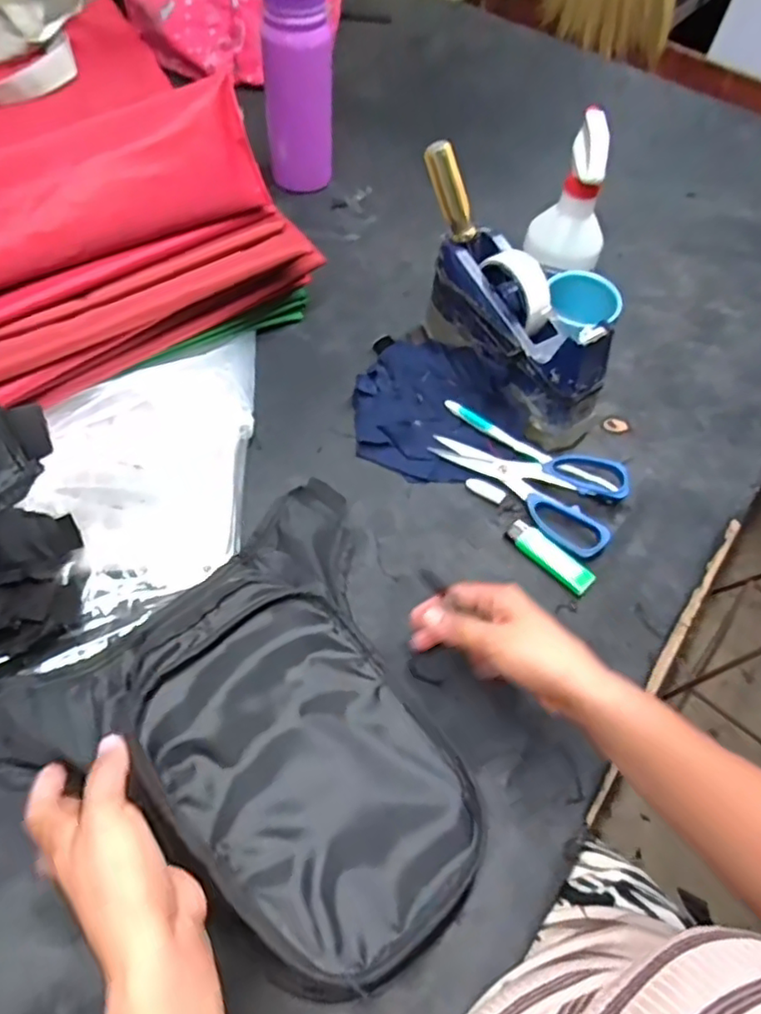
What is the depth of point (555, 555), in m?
0.528
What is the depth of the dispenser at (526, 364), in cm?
60.1
